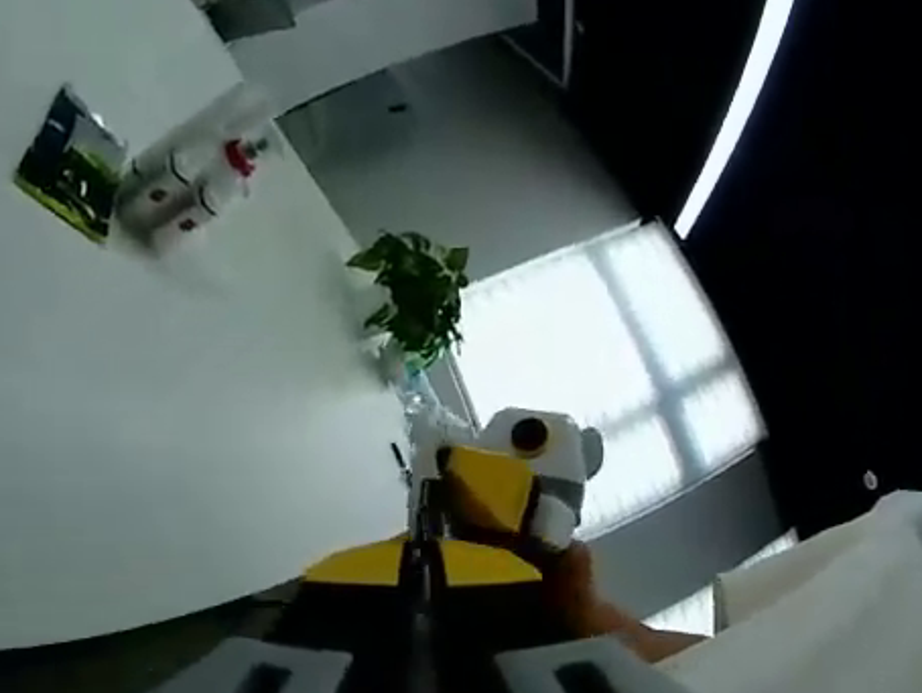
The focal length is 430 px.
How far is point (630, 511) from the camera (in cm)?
217.9
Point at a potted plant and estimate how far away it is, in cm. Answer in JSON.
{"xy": [423, 279], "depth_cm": 112.5}
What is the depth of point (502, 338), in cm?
265.8
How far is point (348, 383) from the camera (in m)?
0.901
